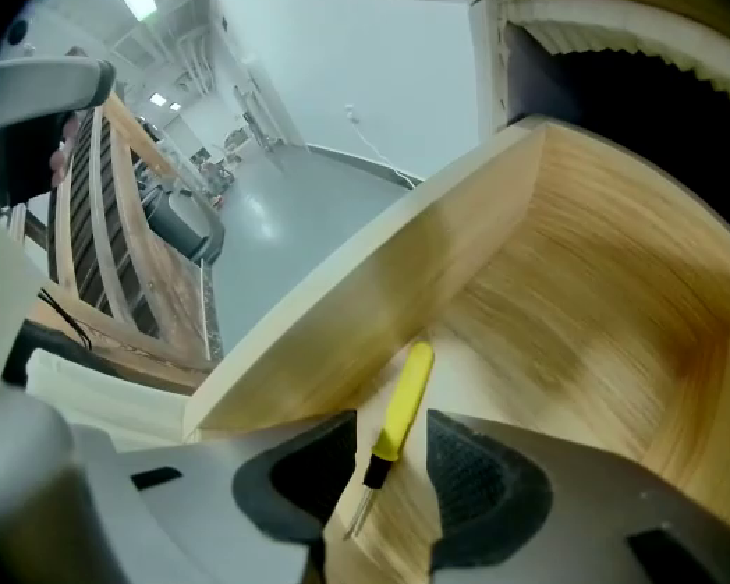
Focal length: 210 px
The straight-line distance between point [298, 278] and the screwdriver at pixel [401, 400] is 108 cm.
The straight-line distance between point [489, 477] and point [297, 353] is 8 cm.
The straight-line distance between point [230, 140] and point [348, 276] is 441 cm.
